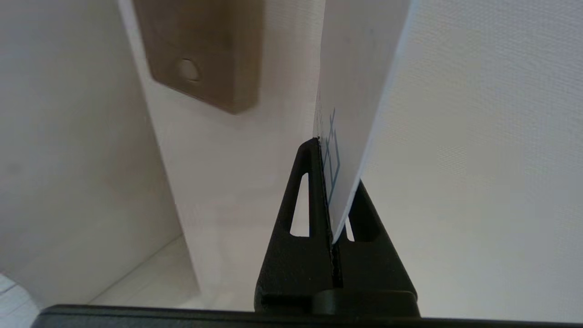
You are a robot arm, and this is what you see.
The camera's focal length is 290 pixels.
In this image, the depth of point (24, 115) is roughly 19 inches.
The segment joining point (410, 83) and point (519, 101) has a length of 2 inches.
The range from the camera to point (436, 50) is 5 inches.
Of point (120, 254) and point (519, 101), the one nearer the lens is point (519, 101).
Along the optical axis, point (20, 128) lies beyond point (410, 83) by 13 inches.
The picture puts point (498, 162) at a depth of 6 inches.
